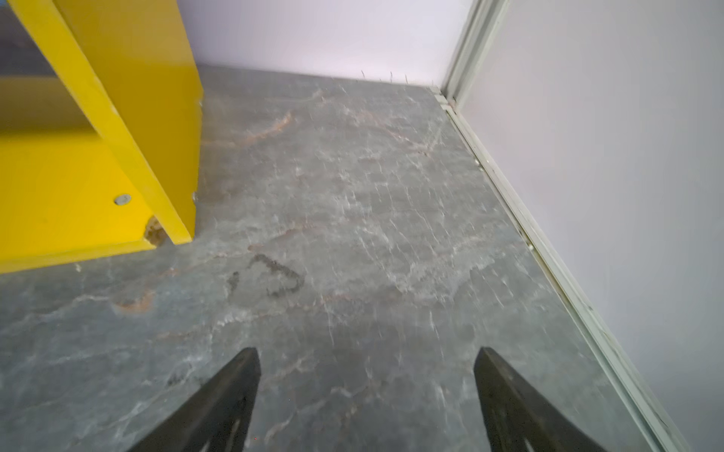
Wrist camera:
Operator: If you measured from the camera, would the surface at x=410, y=312 or the surface at x=521, y=135 be closer? Tell me briefly.
Robot: Closer: the surface at x=410, y=312
Operator: Guess how far the surface at x=93, y=182 is from the lens. Answer in centimeters. Tell me briefly.
Robot: 18.6 cm or so.
Operator: Which is the far one, the surface at x=315, y=305 or the surface at x=608, y=49? Tell me briefly.
Robot: The surface at x=608, y=49, I'd say.
